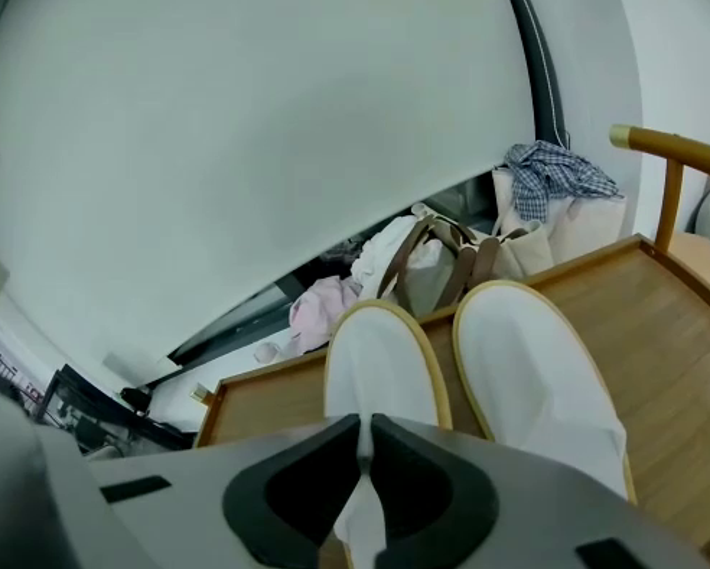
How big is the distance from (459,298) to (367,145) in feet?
1.31

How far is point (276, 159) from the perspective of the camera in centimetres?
47.1

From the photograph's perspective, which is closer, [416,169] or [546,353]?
[546,353]

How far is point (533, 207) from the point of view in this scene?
0.41 m

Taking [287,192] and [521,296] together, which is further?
[287,192]

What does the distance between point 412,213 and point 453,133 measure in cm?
23.4

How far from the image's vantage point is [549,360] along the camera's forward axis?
0.408 feet

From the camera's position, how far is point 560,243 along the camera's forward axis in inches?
15.09

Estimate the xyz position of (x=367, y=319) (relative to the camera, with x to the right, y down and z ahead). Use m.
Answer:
(0.009, 0.026, 0.159)

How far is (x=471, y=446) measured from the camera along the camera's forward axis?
0.06 metres

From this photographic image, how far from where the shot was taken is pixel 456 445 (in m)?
0.06

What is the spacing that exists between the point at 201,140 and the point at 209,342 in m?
1.02

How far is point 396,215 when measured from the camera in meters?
0.59

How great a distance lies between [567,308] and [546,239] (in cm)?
21.6

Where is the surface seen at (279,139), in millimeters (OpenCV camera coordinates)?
(-172, -330, 445)

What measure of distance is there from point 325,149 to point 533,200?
0.49 metres

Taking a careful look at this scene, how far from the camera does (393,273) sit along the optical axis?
475 mm

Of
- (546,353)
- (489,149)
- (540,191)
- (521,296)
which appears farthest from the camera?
(489,149)

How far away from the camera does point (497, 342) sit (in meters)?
0.16

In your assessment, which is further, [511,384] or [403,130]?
[403,130]

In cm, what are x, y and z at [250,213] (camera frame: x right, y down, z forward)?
(-27.0, -18.8, 53.6)

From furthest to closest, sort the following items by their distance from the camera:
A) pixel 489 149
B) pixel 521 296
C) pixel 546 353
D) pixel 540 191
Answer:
1. pixel 489 149
2. pixel 540 191
3. pixel 521 296
4. pixel 546 353

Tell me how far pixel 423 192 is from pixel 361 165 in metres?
0.18
